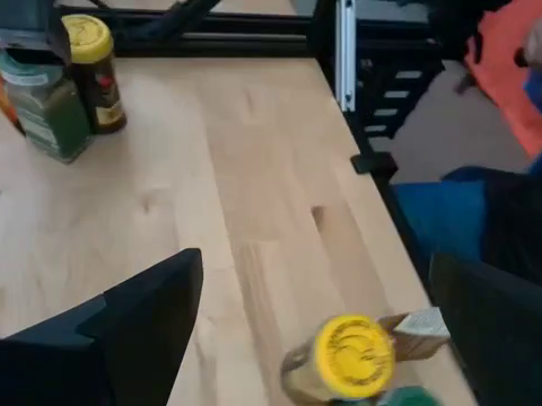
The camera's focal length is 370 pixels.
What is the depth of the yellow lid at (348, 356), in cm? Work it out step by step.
True size ~ 4.9 cm
Edge pixels: (314, 356), (393, 356)
Size in pixels = 393 - 314 = 79 px
Depth = focal length * true size / size in pixels = 370 * 4.9 / 79 = 22.9 cm
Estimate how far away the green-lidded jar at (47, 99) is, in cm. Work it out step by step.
True size ~ 5.5 cm
Edge pixels: (17, 114), (76, 87)
Size in pixels = sqrt((76 - 17)**2 + (114 - 87)**2) = 65 px
Depth = focal length * true size / size in pixels = 370 * 5.5 / 65 = 31.3 cm
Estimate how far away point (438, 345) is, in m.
0.263
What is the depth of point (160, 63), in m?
0.463
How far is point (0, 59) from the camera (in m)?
0.279
